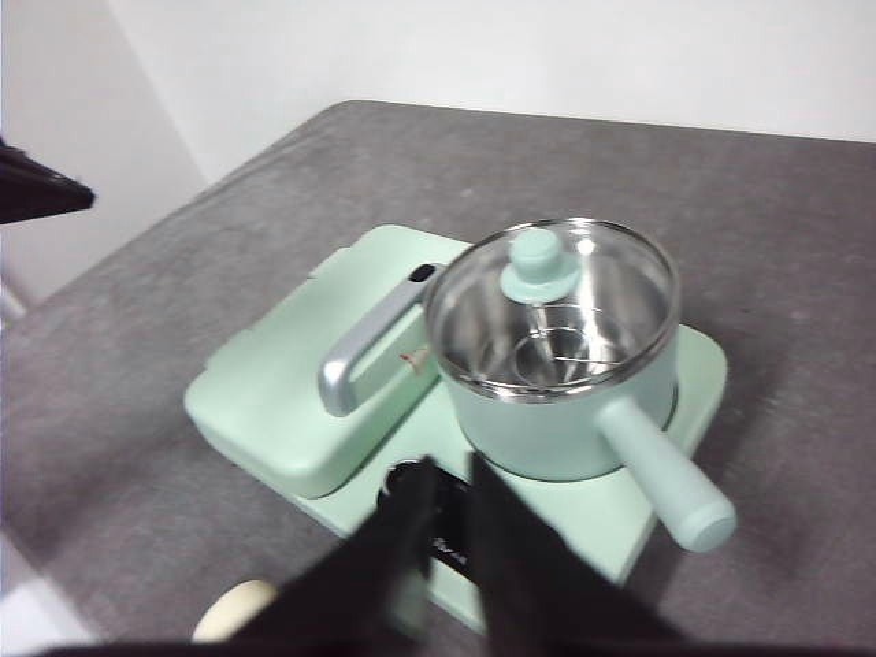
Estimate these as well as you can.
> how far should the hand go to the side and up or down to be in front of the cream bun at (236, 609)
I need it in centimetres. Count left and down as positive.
(13.6, 23.9)
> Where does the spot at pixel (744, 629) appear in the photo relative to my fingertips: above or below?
below
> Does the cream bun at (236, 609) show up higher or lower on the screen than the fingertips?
lower
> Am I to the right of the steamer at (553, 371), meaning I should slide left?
nope
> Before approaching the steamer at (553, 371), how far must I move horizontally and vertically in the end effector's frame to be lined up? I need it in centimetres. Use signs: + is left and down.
(-6.6, 9.7)
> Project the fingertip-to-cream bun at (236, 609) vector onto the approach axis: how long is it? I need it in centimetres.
19.9
